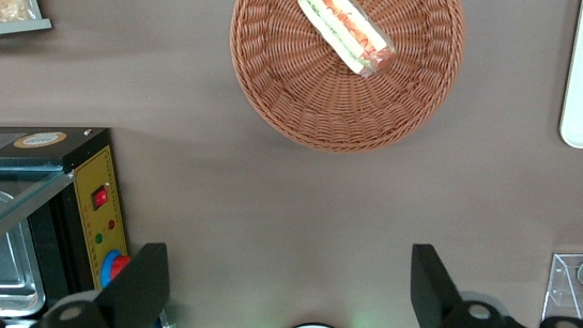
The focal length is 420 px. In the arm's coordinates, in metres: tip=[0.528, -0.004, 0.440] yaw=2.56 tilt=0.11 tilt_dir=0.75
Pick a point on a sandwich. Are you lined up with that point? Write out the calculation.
Sandwich: at (346, 25)
Spot straight below the gripper: (320, 71)
Offset right in the image ~ 0.031 m
Offset up in the image ~ 0.068 m
Image right, in the arm's axes = (cos(yaw), sin(yaw)) = (cos(2.56), sin(2.56)) = (-0.836, 0.549)
Image up, in the arm's axes = (-sin(yaw), cos(yaw)) = (-0.549, -0.836)
Move = offset right * image right + offset up * image up = 0.031 * (-0.836, 0.549) + 0.068 * (-0.549, -0.836) = (-0.063, -0.040) m
New position = tip + move = (0.528, -0.004) + (-0.063, -0.040) = (0.465, -0.044) m
Distance to move = sqrt((-0.063)**2 + (-0.040)**2) = 0.075 m
Lined up (within 0.02 m)? 0.075 >= 0.02, so no
